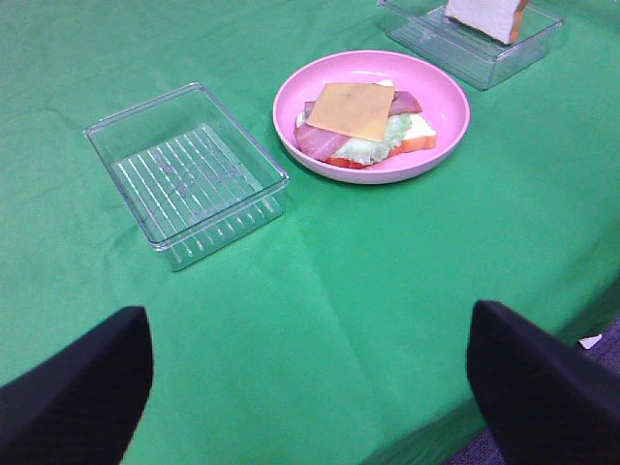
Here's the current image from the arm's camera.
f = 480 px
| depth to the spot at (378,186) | 48.4 centimetres. |
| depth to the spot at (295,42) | 67.1 centimetres. |
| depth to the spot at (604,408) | 7.3 centimetres. |
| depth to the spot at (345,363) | 36.8 centimetres. |
